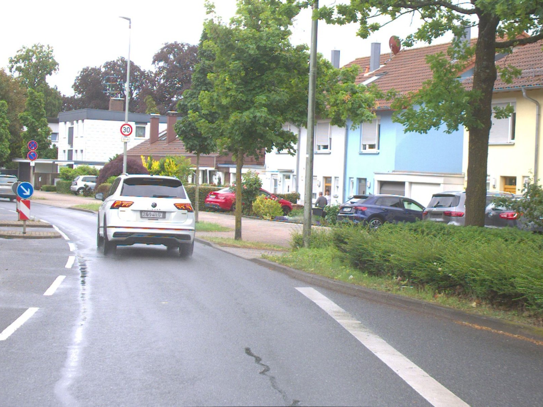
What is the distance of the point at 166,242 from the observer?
2234cm

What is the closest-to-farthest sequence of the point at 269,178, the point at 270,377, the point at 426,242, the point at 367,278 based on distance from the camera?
the point at 270,377 < the point at 426,242 < the point at 367,278 < the point at 269,178

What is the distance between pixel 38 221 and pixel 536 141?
1692 cm

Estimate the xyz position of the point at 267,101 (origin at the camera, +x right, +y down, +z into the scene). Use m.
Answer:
(-0.10, -2.61, 29.88)

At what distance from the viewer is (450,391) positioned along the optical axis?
857cm

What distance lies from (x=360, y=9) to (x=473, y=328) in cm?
1061

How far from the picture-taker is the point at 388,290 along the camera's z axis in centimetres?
1524

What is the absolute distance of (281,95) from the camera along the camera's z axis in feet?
99.6

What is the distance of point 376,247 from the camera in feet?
54.4

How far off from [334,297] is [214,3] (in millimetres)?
16518

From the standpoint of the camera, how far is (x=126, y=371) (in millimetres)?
9316

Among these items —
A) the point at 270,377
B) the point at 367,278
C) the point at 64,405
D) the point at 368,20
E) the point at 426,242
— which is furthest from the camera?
the point at 368,20

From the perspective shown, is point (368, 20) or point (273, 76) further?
point (273, 76)

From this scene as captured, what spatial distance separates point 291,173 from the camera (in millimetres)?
60753

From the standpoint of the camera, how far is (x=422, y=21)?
2320 cm

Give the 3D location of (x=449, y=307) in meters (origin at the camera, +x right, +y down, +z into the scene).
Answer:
(2.04, 1.18, 13.31)

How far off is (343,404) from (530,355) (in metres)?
3.18

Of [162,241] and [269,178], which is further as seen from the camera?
[269,178]

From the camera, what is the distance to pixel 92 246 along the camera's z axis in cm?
2558

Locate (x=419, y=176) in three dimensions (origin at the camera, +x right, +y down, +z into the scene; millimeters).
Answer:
(5844, -1049, 45790)

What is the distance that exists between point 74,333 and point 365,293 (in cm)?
507

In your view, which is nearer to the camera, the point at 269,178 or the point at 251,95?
the point at 251,95

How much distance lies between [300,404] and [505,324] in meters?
4.61
